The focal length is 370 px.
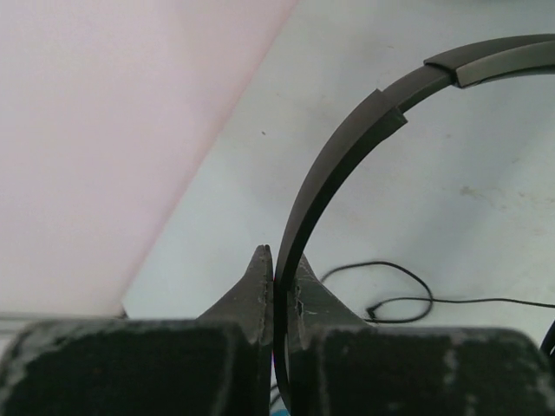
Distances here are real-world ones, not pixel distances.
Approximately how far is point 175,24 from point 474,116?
0.440m

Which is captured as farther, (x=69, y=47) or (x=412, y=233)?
(x=69, y=47)

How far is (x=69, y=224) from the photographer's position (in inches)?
24.52

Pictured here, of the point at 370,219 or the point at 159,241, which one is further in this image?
the point at 159,241

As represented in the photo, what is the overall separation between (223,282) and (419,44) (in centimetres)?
44.2

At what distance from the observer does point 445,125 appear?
43.1 centimetres

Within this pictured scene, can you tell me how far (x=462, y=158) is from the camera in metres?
0.409

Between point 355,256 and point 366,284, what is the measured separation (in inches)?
1.48

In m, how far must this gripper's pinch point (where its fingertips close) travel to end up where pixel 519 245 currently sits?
0.312

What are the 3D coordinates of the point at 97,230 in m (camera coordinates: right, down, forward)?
(-0.313, 0.040, 0.657)

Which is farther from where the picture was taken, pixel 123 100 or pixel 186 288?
pixel 186 288

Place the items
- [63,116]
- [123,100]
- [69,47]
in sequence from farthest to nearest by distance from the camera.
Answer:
[123,100], [63,116], [69,47]

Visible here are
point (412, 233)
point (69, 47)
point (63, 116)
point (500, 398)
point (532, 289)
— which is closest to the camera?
point (500, 398)

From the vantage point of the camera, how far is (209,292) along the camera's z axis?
0.603m

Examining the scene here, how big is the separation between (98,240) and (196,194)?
18.9 cm

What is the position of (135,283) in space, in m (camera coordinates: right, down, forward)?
(-0.277, 0.149, 0.736)

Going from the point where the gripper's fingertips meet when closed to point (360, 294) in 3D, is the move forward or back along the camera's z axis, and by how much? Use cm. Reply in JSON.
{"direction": "forward", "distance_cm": 29.4}

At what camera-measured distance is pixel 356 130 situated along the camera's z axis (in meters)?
0.093

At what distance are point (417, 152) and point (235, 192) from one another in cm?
30.4

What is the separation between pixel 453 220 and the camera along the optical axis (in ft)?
1.305

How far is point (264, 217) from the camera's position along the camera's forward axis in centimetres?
57.1

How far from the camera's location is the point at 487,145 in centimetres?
39.6

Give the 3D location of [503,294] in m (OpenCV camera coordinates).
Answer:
(0.219, 0.084, 0.352)

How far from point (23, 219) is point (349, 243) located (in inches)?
19.29

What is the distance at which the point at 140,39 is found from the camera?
0.545 metres

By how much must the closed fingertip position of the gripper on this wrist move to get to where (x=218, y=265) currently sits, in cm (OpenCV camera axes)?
(-9.6, 7.5, 45.6)

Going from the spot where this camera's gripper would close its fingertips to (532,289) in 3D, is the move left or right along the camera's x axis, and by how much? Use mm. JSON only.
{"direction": "right", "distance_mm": 236}
